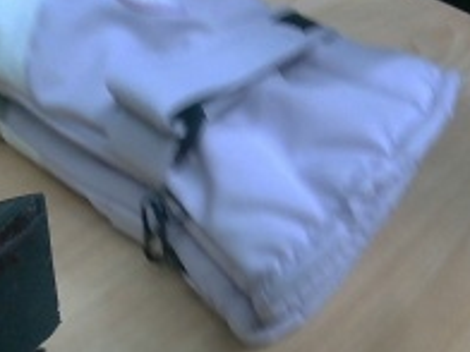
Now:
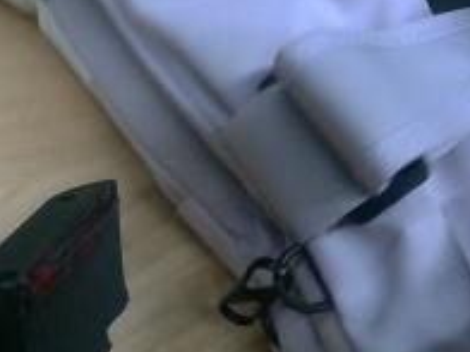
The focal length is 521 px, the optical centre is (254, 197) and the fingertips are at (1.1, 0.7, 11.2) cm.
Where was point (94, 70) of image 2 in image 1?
[40, 150]
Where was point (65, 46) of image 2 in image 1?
[24, 145]
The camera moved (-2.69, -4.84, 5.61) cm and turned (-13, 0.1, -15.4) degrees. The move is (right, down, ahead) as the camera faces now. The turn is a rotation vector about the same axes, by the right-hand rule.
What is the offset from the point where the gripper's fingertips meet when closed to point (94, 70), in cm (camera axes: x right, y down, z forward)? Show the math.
In image 1: (40, 150)
Lens distortion: small
Without the rotation = (40, 150) rotated by (13, -0.1, 15.4) degrees = (64, -33)
Parallax in y = -33 − 70 = -103 px
Pixels from centre = -33 − 197 = -230 px
Depth = (focal length × move down − pixels from centre × move ahead) / parallax = (521 × (-4.84) − (-230) × 5.61) / (-103) = (-2521.64 − (-1290.3)) / (-103) = -1231.34 / (-103) = 12.0 cm
Right of the camera = (x − centre x) × depth / focal length = (94 − 254) × 12.0 / 521 = -3.7 cm
Down from the camera = (y − centre y) × depth / focal length = (70 − 197) × 12.0 / 521 = -2.9 cm
From the fingertips = (right, down, depth) − fingertips = (-3.7, -2.9, 12.0) − (1.1, 0.7, 11.2) = (-4.8, -3.6, 0.8) cm
Between the fingers? no
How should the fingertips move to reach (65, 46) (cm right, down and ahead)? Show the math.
In image 1: (24, 145)
Lens distortion: small
Without the rotation = (24, 145) rotated by (13, -0.1, 15.4) degrees = (48, -43)
Parallax in y = -43 − 46 = -89 px
Pixels from centre = -43 − 197 = -240 px
Depth = (focal length × move down − pixels from centre × move ahead) / parallax = (521 × (-4.84) − (-240) × 5.61) / (-89) = (-2521.64 − (-1346.4)) / (-89) = -1175.24 / (-89) = 13.2 cm
Right of the camera = (x − centre x) × depth / focal length = (65 − 254) × 13.2 / 521 = -4.8 cm
Down from the camera = (y − centre y) × depth / focal length = (46 − 197) × 13.2 / 521 = -3.8 cm
From the fingertips = (right, down, depth) − fingertips = (-4.8, -3.8, 13.2) − (1.1, 0.7, 11.2) = (-5.9, -4.5, 2.0) cm
Between the fingers? no
